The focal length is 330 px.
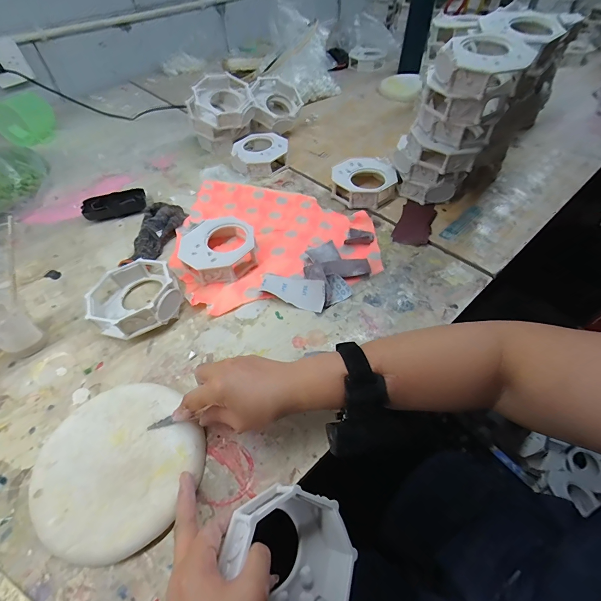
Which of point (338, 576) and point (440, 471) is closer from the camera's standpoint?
point (338, 576)

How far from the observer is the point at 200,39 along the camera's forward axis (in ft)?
3.668

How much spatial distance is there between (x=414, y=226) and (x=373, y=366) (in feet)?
1.079

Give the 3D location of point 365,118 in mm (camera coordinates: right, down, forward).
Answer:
(159, -447, 831)

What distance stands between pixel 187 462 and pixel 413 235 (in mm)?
452

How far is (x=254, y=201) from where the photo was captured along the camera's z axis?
2.069 feet

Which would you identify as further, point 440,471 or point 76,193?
point 76,193

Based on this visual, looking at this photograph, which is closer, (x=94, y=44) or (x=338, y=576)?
(x=338, y=576)

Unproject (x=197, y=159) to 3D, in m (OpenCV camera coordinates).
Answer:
(-0.230, -0.312, 0.742)

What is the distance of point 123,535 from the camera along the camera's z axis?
295mm

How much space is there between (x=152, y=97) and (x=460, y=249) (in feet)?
3.157

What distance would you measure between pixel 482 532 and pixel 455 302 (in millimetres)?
284

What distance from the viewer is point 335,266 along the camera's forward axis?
1.638 ft

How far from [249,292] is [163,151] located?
1.602ft

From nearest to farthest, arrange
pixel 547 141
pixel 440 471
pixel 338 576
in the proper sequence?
1. pixel 338 576
2. pixel 440 471
3. pixel 547 141

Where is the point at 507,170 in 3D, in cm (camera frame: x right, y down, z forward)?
(41.7, -26.1, 68.7)

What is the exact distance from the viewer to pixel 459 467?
501 mm

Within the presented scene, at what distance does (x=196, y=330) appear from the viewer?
45.2 cm

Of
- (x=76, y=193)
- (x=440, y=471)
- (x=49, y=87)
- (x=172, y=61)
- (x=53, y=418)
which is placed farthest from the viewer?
(x=172, y=61)

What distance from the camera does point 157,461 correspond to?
332 mm

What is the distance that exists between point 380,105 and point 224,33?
2.198 feet

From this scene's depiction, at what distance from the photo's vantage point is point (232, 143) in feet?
2.394

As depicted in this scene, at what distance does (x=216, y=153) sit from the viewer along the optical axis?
0.746 metres
